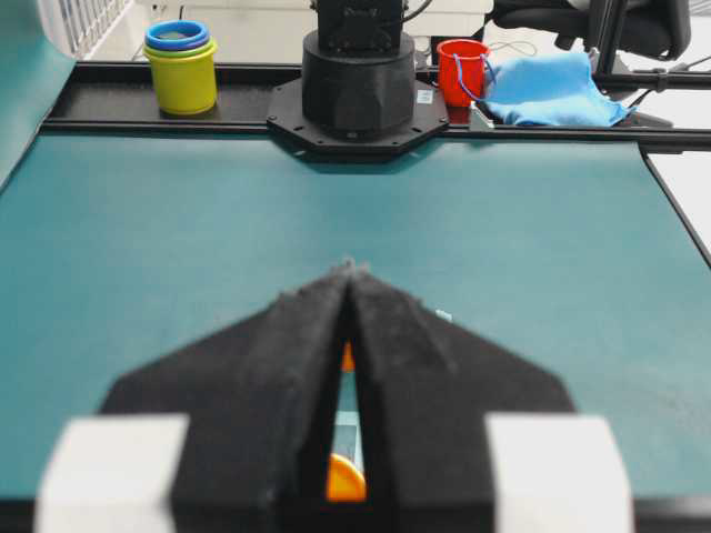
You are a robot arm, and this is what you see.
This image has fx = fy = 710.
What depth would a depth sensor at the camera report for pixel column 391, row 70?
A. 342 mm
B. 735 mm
B
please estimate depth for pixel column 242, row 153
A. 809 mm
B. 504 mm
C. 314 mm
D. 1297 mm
A
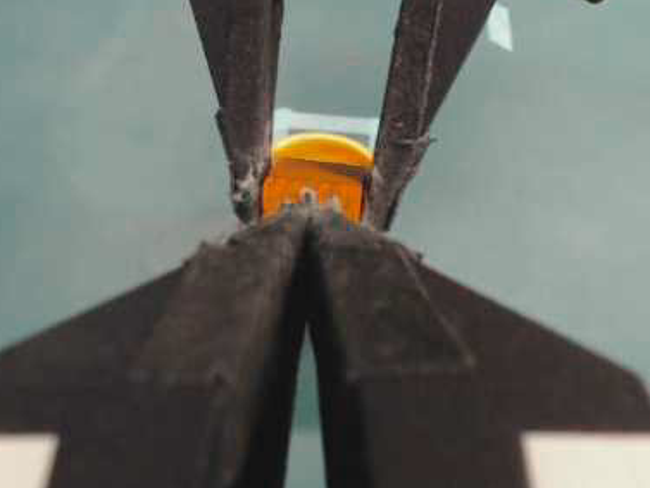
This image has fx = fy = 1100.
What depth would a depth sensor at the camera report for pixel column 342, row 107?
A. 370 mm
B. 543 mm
B
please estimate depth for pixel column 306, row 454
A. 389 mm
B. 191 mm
A
